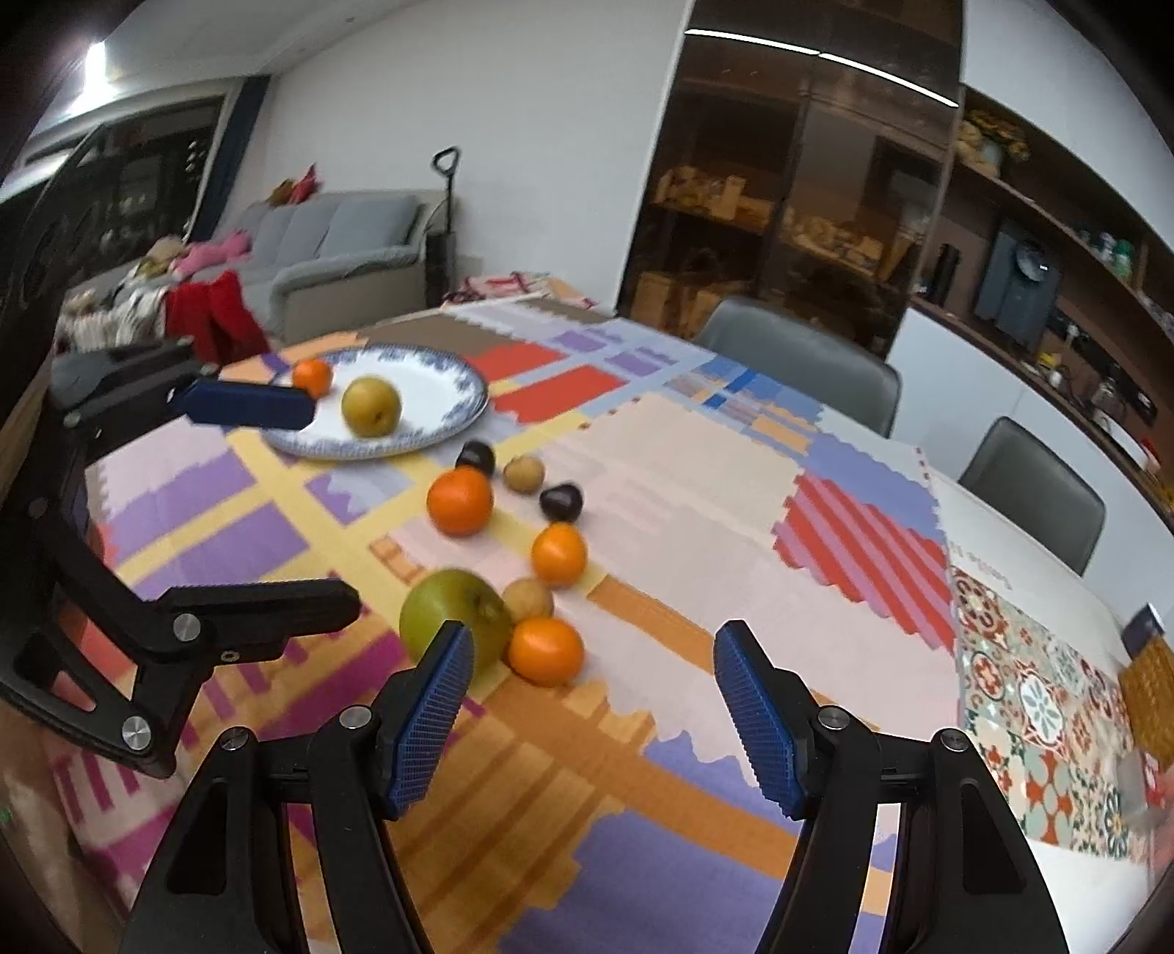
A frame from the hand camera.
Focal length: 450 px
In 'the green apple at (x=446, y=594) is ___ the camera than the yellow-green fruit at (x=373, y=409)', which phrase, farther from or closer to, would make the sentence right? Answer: Closer to
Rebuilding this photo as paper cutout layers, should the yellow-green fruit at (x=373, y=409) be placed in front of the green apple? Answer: No
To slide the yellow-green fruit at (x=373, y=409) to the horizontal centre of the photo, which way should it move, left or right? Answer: Right
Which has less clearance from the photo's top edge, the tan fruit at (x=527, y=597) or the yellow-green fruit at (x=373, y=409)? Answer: The yellow-green fruit
